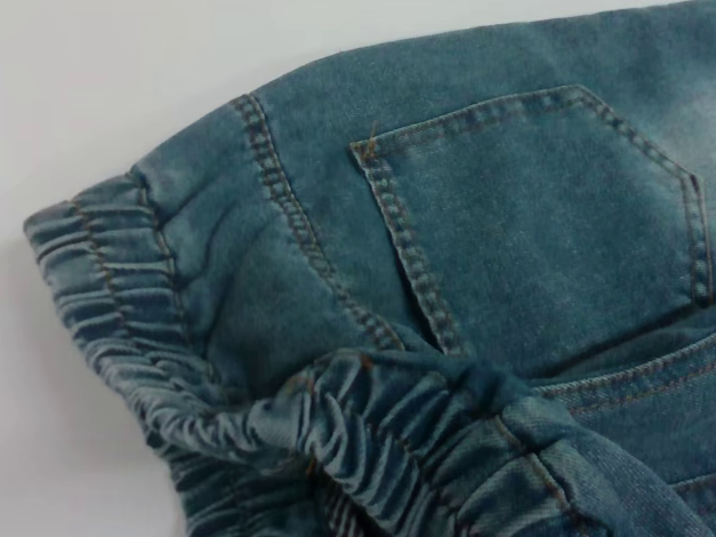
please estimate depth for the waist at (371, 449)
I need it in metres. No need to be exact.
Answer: 0.21m.
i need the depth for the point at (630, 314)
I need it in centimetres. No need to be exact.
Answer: 27cm.
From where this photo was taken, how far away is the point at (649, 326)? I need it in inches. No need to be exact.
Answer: 11in.
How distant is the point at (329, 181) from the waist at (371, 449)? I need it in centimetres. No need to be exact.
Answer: 11cm.
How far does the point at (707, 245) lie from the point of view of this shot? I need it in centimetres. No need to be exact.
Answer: 28cm.
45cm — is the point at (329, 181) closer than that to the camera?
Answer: Yes.
